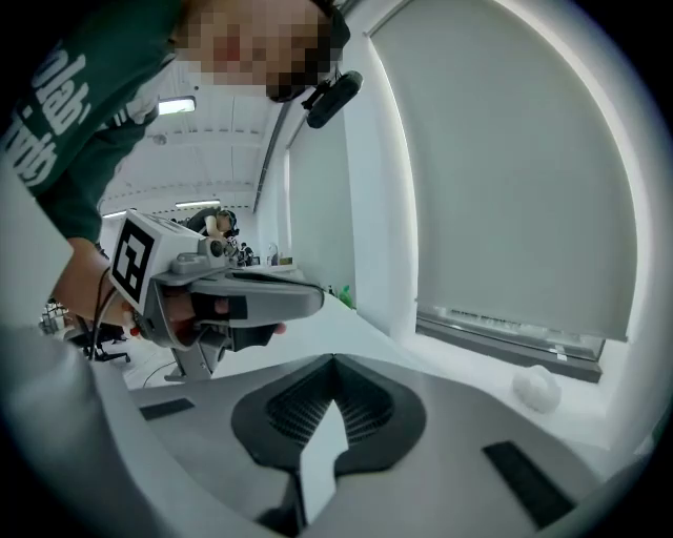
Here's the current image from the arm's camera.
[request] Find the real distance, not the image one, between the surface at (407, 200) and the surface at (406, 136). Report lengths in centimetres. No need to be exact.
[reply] As the crow flies, the surface at (407, 200) to the surface at (406, 136) is 32cm.
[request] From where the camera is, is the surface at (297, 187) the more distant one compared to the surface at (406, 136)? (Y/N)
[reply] Y
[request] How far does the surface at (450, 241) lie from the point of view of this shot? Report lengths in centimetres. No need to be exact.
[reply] The surface at (450, 241) is at a depth of 47cm.
